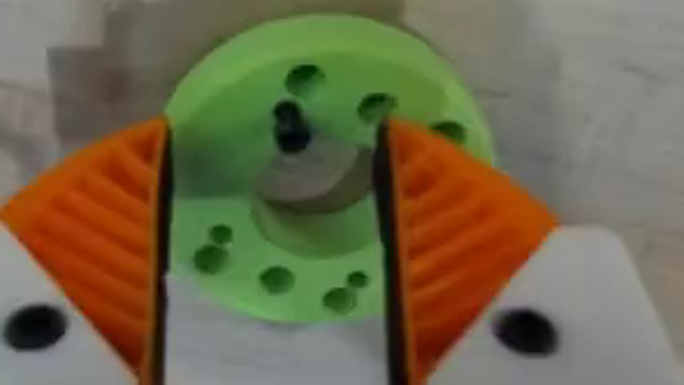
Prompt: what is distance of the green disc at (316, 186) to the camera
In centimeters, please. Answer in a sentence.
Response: The camera sees the green disc at (316, 186) at a depth of 23.7 cm.

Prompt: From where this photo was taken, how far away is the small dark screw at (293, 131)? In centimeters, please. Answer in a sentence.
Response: From the look of it, the small dark screw at (293, 131) is 19.5 cm from the camera.

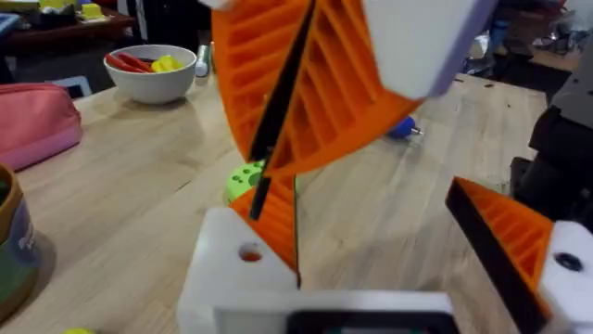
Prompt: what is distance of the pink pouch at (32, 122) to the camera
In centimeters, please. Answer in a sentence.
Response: The camera sees the pink pouch at (32, 122) at a depth of 43.7 cm.

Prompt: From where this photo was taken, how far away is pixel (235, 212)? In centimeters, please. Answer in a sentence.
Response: From the look of it, pixel (235, 212) is 13.0 cm from the camera.

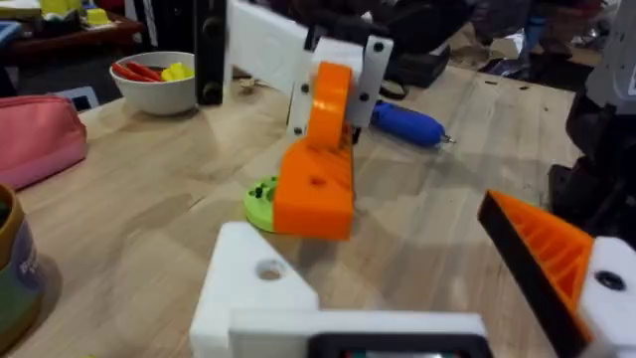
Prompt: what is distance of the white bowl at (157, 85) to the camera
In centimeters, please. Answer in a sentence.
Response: The camera sees the white bowl at (157, 85) at a depth of 53.5 cm.

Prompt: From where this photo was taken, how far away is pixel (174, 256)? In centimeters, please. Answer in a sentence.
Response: From the look of it, pixel (174, 256) is 36.6 cm from the camera.

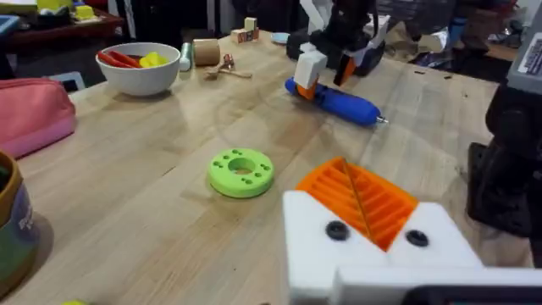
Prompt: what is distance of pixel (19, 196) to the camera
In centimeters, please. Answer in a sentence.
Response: The camera sees pixel (19, 196) at a depth of 26.8 cm.

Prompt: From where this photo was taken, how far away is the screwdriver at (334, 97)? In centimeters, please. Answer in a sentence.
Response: From the look of it, the screwdriver at (334, 97) is 58.2 cm from the camera.

